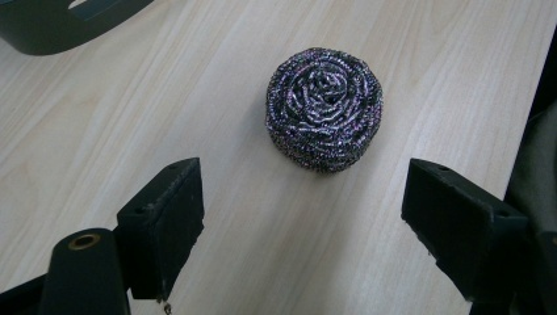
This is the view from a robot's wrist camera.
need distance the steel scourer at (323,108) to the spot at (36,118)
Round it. 17 centimeters
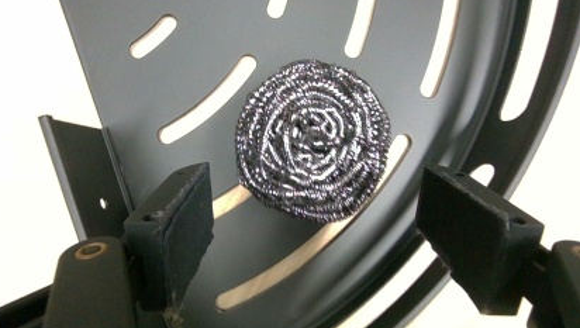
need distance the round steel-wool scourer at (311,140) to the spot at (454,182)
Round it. 4 centimeters
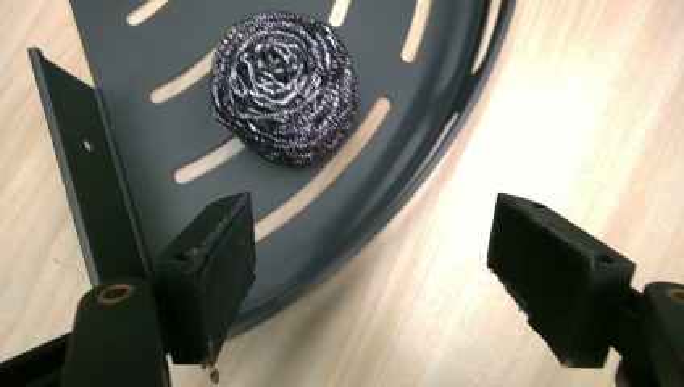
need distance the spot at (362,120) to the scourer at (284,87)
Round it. 5 centimeters
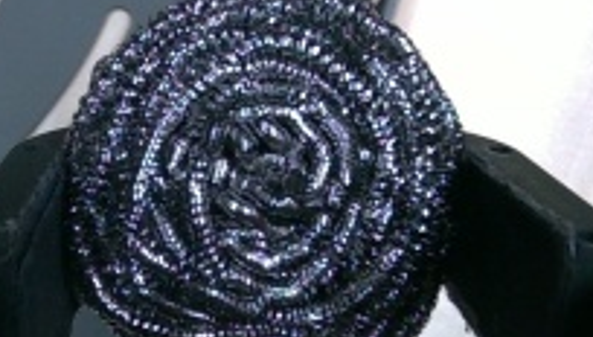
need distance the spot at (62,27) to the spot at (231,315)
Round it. 14 centimeters
